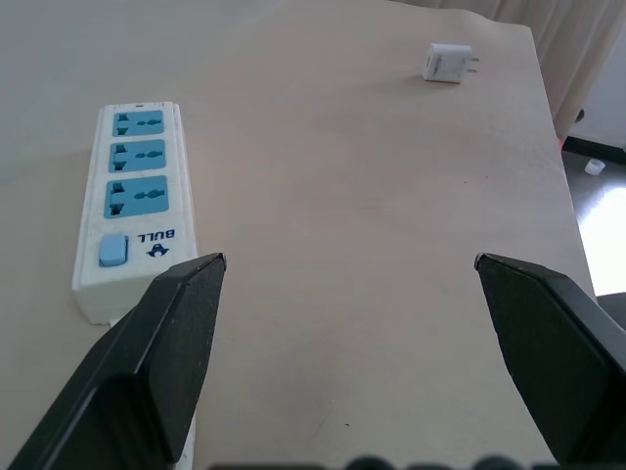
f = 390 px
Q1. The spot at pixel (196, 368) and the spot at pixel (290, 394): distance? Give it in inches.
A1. about 5 inches

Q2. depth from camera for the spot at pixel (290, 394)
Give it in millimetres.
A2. about 184 millimetres

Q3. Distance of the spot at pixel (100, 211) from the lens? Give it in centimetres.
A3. about 20 centimetres

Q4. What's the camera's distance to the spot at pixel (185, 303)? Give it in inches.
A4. about 3 inches

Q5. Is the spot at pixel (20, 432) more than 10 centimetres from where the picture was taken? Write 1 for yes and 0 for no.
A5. 1

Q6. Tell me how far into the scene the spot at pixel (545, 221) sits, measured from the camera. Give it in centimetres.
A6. about 29 centimetres

